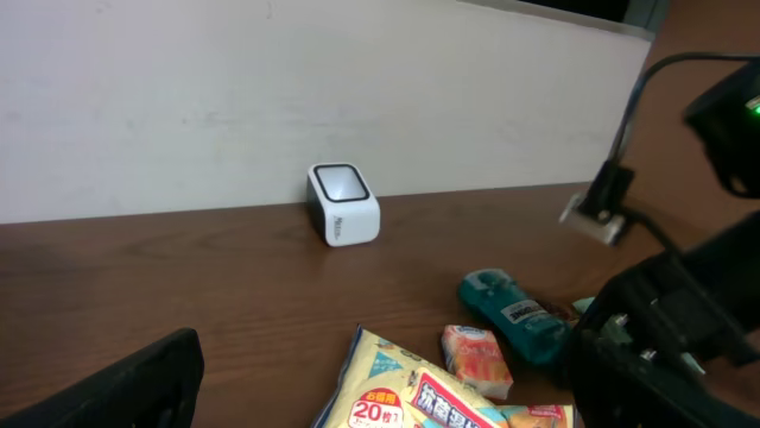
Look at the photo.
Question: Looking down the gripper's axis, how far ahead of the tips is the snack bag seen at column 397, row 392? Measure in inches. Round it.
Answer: around 5 in

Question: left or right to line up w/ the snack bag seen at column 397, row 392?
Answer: right

